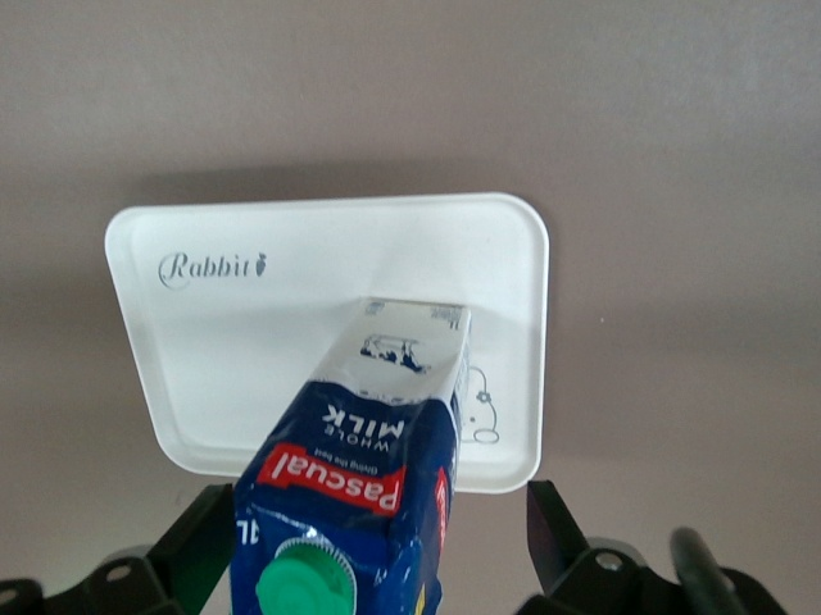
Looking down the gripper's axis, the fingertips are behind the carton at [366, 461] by 1.1 inches.
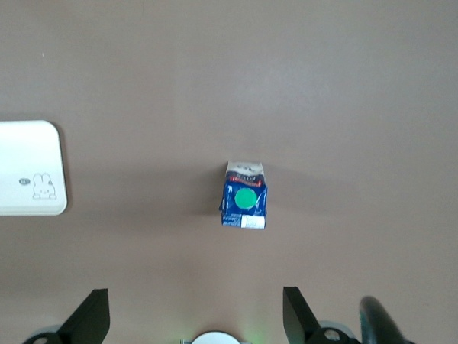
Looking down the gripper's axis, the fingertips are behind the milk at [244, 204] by 12.4 inches.
